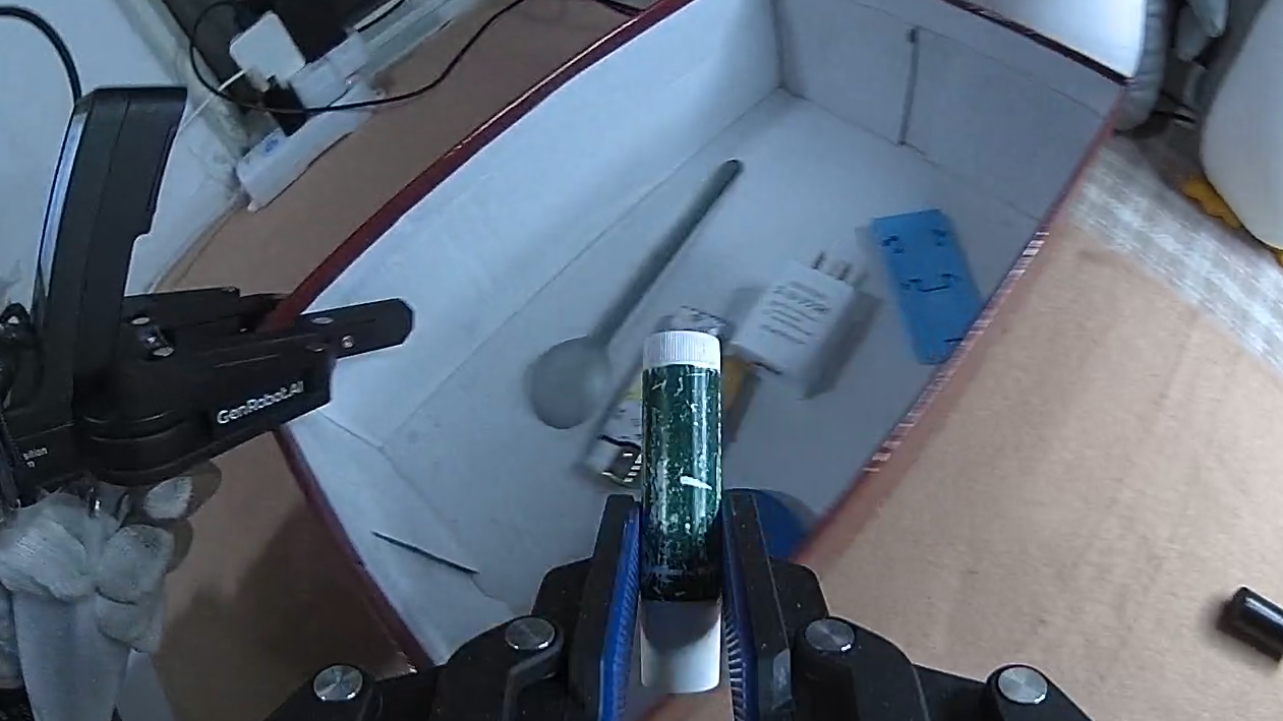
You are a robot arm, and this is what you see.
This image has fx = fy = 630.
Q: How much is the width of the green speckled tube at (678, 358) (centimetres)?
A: 1.4 cm.
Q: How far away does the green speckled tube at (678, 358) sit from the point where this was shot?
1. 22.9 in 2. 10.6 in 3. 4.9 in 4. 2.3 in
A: 3
